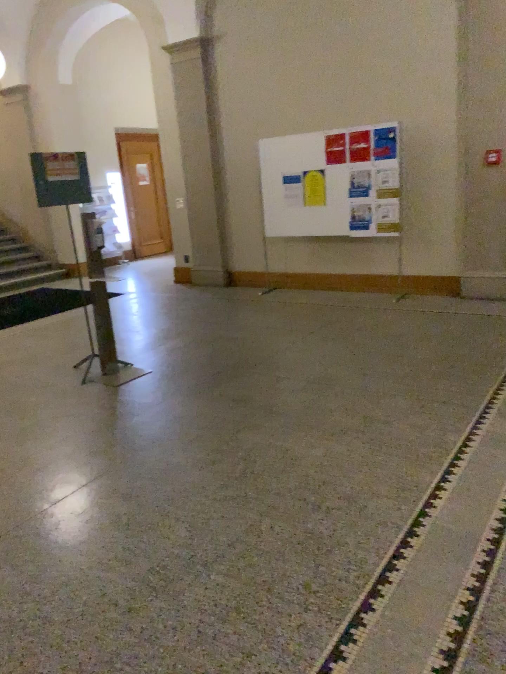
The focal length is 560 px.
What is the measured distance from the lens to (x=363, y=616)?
1.97m

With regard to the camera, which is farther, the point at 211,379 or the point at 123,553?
the point at 211,379

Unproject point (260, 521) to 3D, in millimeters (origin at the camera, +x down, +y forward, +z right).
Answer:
(873, 2557, 41)

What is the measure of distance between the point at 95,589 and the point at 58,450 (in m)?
1.39

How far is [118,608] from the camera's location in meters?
2.09

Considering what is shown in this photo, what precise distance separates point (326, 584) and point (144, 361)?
3190 millimetres

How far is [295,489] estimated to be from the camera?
280cm

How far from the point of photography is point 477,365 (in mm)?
4145

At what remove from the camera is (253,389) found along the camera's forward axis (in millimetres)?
4145

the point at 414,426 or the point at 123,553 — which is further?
the point at 414,426

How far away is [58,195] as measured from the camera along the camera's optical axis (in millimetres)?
4438

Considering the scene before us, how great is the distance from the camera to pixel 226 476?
2.97 m

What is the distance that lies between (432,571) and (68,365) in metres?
3.72

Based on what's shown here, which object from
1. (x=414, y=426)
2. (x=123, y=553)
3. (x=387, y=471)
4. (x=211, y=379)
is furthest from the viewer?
(x=211, y=379)

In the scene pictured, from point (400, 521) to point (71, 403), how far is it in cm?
264

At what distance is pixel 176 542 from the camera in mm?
2447

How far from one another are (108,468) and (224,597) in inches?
50.4

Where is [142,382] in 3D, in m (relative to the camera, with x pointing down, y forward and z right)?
(0.42, 4.49, -0.88)

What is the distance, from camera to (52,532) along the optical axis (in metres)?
2.60

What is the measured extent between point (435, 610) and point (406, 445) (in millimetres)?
1237

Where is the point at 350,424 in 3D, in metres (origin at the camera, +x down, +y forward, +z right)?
(0.58, 3.46, 0.61)

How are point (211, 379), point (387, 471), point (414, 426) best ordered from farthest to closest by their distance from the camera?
1. point (211, 379)
2. point (414, 426)
3. point (387, 471)
